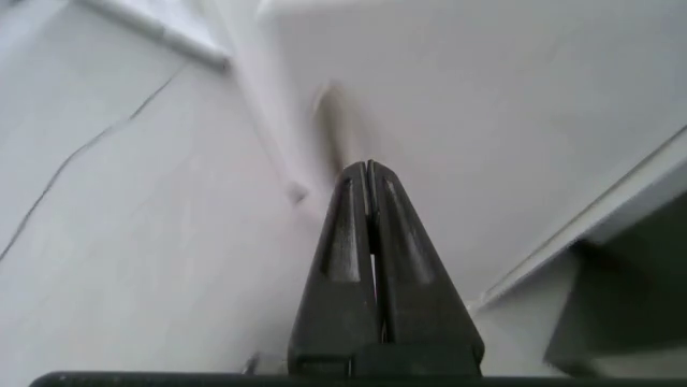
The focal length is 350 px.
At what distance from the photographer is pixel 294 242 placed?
0.933 metres

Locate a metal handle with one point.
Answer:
(327,116)

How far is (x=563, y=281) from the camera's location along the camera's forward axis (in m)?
0.864
